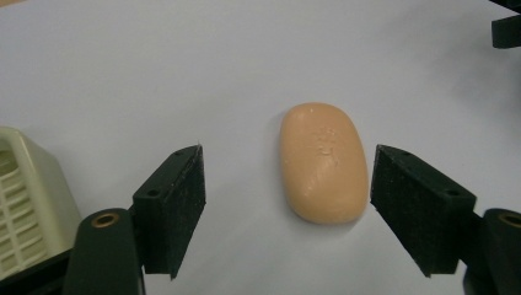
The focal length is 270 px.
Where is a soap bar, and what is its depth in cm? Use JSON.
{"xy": [322, 161], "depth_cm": 16.8}
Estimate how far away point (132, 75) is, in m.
0.23
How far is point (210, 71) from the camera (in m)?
0.24
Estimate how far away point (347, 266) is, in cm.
15.9
